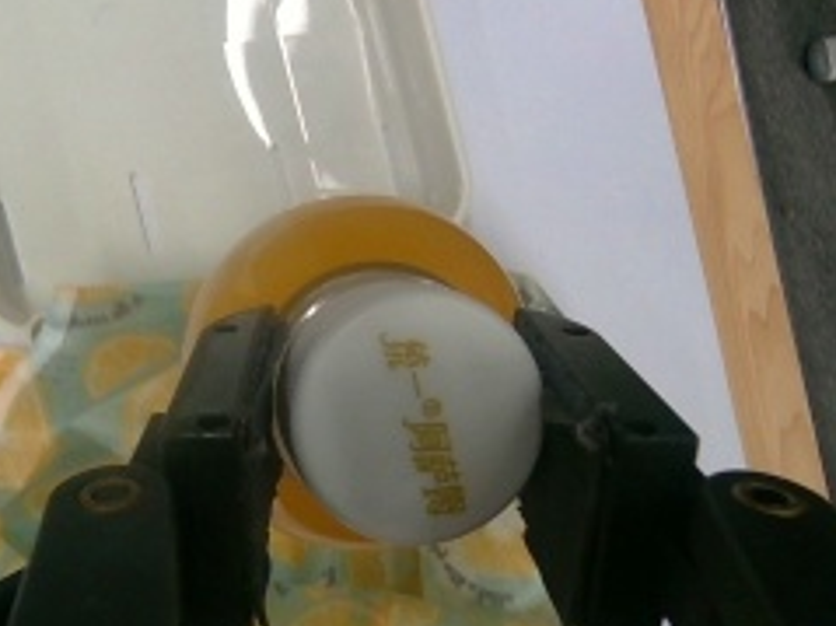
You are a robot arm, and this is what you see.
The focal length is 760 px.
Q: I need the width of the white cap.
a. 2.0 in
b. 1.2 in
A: b. 1.2 in
